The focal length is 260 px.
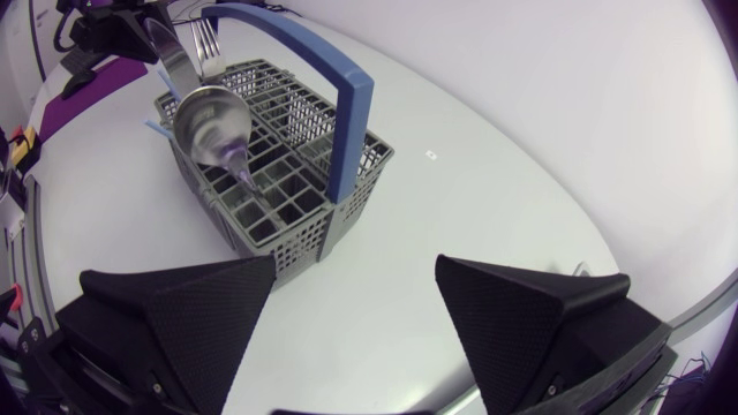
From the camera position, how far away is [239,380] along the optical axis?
0.182m

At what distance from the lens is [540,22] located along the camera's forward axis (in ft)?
1.208

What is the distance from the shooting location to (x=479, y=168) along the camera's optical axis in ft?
1.469

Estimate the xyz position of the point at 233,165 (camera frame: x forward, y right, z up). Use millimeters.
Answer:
(138, -72, 17)

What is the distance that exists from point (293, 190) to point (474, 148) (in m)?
0.416

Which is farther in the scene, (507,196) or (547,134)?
(547,134)

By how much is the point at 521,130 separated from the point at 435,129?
261mm

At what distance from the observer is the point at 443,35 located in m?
0.539

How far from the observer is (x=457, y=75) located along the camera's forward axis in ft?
1.906

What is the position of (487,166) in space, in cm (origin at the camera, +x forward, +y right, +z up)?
(46.0, 24.7, 5.3)

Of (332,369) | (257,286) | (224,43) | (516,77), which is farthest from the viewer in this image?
(224,43)

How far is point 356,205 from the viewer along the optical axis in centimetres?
25.6

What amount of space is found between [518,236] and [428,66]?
48.3 centimetres

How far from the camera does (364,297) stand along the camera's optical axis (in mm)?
266

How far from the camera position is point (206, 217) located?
0.275 m

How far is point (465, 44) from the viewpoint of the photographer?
1.701ft

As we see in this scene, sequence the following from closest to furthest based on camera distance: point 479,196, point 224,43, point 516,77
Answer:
point 479,196 → point 516,77 → point 224,43

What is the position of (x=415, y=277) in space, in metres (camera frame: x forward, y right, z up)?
(0.293, 0.067, -0.098)

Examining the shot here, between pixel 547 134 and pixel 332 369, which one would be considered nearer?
pixel 332 369

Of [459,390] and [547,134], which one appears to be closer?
[459,390]

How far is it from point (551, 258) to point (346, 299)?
0.369 metres

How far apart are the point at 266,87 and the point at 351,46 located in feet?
1.654

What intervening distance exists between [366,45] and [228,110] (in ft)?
2.324
